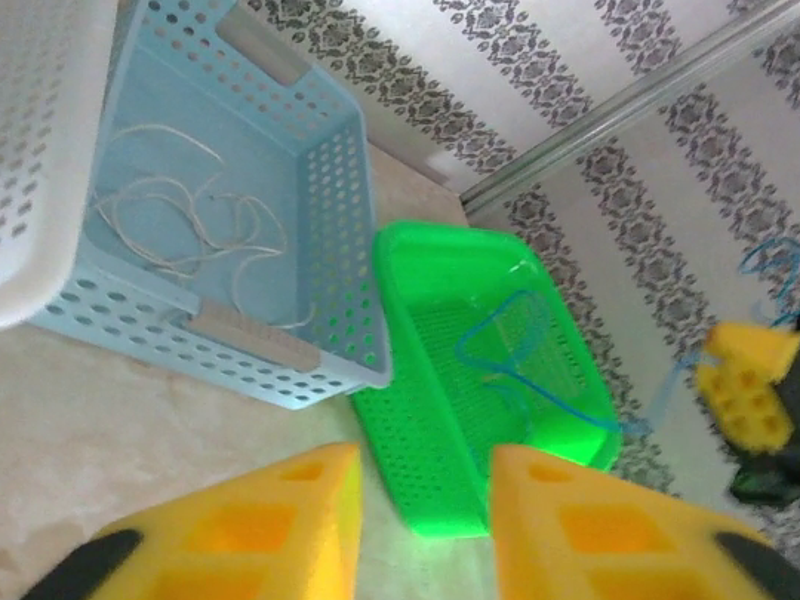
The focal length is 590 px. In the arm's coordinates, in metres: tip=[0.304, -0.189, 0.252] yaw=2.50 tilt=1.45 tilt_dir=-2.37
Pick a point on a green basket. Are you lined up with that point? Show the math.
Green basket: at (431, 468)
Spot straight below the gripper: below the image
Offset right in the image ~ 0.221 m
Offset up in the image ~ 0.179 m
Image right, in the arm's axes = (cos(yaw), sin(yaw)) = (cos(2.50), sin(2.50)) = (-0.801, 0.598)
Image up, in the arm's axes = (-sin(yaw), cos(yaw)) = (-0.598, -0.801)
Move = offset right * image right + offset up * image up = 0.221 * (-0.801, 0.598) + 0.179 * (-0.598, -0.801) = (-0.284, -0.011) m
New position = tip + move = (0.304, -0.189) + (-0.284, -0.011) = (0.020, -0.200) m
Length of the move = sqrt((-0.284)**2 + (-0.011)**2) = 0.284 m
Lined up (within 0.02 m)? 0.284 >= 0.02, so no
